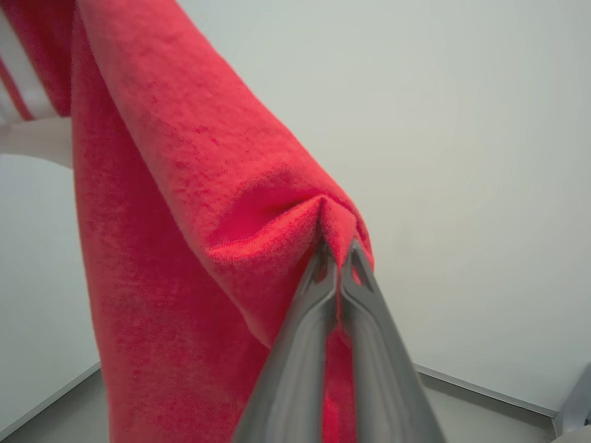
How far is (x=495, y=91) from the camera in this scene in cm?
43.3

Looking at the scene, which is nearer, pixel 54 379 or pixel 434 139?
pixel 434 139

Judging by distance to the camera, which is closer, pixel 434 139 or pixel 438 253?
pixel 434 139

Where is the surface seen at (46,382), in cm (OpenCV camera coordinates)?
(-45.3, 29.3, 57.4)

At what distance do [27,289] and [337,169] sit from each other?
0.565 m

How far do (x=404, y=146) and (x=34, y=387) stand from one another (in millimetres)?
787

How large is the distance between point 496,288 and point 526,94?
1.126ft

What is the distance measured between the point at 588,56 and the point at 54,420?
1114mm

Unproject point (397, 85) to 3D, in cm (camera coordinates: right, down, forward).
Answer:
(17.3, -23.2, 49.5)

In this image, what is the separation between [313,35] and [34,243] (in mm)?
574

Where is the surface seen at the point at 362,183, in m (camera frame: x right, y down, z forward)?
(0.133, -0.074, 0.588)

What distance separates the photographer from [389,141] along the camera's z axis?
53.6 cm

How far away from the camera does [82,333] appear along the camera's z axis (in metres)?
0.616

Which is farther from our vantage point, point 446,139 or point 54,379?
point 54,379

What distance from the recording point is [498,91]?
16.97 inches

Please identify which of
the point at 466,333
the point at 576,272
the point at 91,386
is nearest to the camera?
the point at 576,272

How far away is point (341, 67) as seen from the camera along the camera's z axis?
0.527 m

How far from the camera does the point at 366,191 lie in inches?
23.20

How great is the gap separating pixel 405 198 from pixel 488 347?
354mm

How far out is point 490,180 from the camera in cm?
48.0

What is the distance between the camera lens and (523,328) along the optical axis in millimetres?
529

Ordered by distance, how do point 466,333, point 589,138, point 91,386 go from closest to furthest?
1. point 589,138
2. point 466,333
3. point 91,386

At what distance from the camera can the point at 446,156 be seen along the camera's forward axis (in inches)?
19.70
